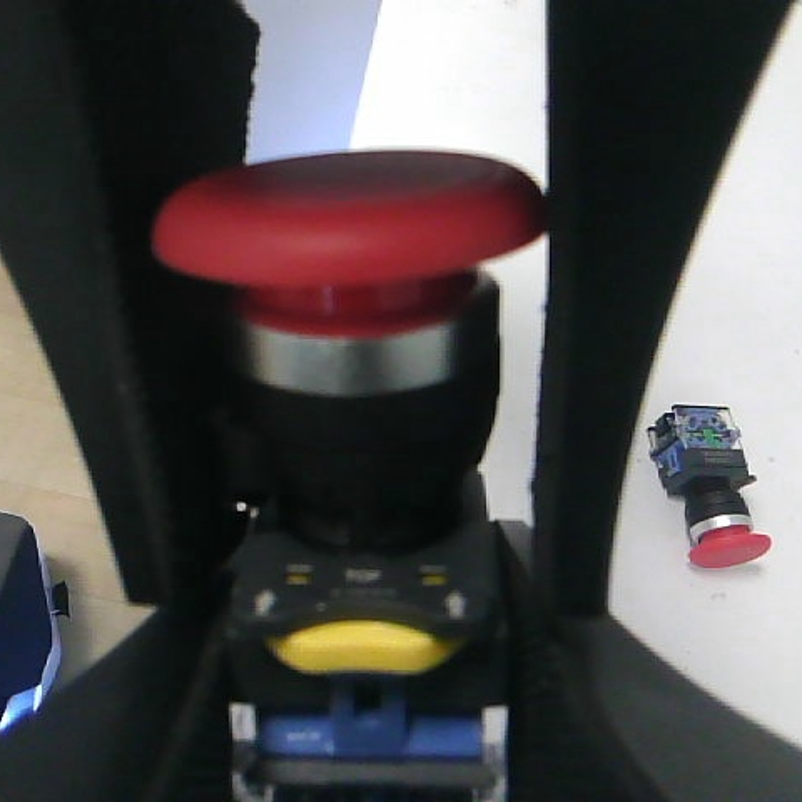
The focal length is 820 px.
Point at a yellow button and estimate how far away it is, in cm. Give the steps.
Position in the image: (340, 647)
Opposite edges: (271, 647), (458, 647)
Span in pixels = 458 - 271 = 187 px
Real span ~ 1.9 cm
Distance from the camera = focal length * real span / span in pixels = 820 * 1.9 / 187 = 8.3 cm
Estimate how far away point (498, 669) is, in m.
0.083
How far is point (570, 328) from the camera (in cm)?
7.2
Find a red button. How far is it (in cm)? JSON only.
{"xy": [725, 547], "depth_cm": 38.5}
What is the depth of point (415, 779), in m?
0.089
